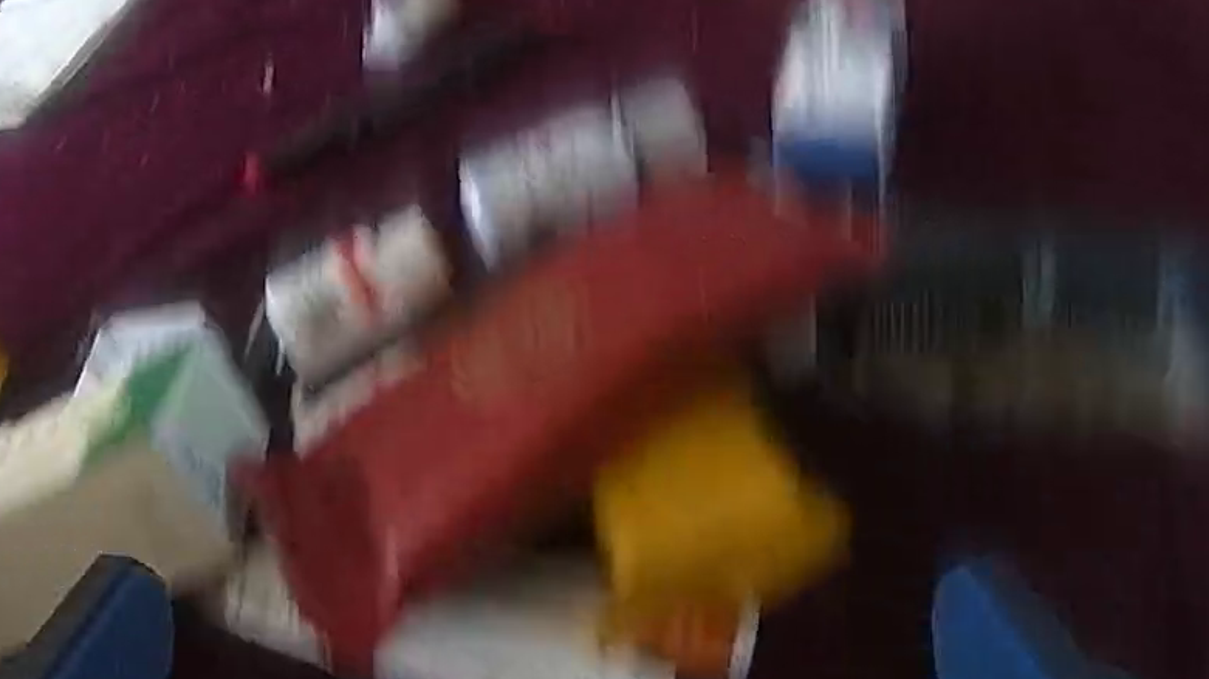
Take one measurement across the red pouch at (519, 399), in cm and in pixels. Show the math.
Actual span ≈ 15.6 cm
Edge pixels: (288, 583), (772, 199)
Apparent span = √((772 − 288)² + (583 − 199)²) = 618 px
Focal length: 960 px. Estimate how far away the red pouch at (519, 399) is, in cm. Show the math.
Depth = focal length × actual span / apparent span = 960 × 15.6 / 618 = 24.2 cm
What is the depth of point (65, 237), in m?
0.425
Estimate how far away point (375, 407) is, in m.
0.243
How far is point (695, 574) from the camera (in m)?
0.205
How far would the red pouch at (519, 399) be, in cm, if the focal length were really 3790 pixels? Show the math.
Depth = focal length × actual span / apparent span = 3790 × 15.6 / 618 = 95.7 cm
